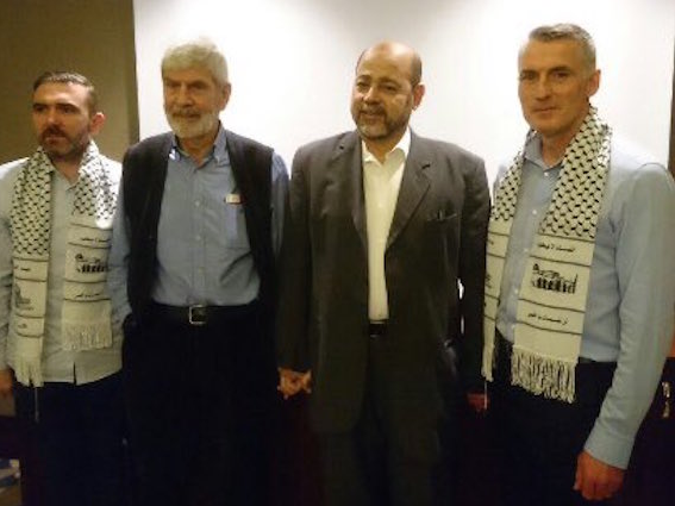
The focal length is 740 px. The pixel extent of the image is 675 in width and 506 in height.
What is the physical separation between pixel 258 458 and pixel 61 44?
6.54 ft

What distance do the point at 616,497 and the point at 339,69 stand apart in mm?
1700

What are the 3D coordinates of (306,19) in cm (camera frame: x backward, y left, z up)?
(-267, 11, 84)

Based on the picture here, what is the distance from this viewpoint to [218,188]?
2155 mm

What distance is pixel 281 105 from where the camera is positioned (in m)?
2.74

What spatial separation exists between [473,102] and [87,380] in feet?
5.19

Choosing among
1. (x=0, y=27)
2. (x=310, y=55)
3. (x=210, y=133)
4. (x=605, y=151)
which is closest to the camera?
(x=605, y=151)

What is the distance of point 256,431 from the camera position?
2.23 metres

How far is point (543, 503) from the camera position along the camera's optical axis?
1851 mm

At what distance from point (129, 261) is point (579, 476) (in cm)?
139

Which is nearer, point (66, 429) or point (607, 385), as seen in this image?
point (607, 385)

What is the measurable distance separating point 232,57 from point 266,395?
4.15ft

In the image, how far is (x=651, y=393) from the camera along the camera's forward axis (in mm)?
1669

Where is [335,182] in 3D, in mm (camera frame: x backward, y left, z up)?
(-1949, 6, 185)

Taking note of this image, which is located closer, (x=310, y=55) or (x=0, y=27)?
(x=310, y=55)

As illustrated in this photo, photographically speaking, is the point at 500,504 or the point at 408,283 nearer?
the point at 408,283

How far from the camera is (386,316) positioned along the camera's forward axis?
1.94m

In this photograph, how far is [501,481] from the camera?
199cm

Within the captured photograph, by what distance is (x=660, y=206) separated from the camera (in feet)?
5.29

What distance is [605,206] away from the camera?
168 cm

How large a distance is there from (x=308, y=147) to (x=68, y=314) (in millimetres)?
885

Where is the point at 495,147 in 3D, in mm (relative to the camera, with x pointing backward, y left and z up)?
(-2629, -560, 375)

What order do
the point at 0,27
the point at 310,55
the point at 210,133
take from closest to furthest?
the point at 210,133 → the point at 310,55 → the point at 0,27
